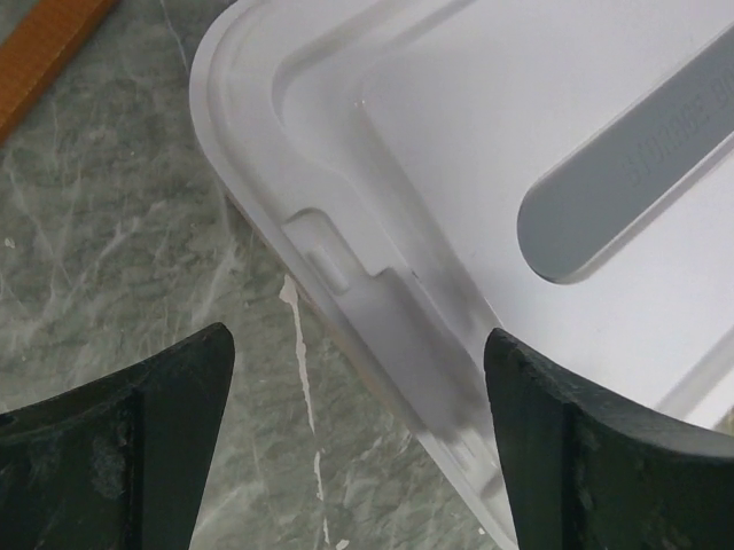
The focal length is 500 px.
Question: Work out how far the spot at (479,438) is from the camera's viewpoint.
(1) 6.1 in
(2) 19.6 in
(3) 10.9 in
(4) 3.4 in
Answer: 1

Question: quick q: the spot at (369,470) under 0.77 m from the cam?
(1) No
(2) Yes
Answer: 2

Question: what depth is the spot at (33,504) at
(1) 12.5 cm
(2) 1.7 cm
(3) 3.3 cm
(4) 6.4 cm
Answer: 4

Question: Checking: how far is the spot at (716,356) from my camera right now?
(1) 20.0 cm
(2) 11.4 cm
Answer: 1

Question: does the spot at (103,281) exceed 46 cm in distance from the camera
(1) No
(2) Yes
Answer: 1

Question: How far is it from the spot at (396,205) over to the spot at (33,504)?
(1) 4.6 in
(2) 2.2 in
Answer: 1

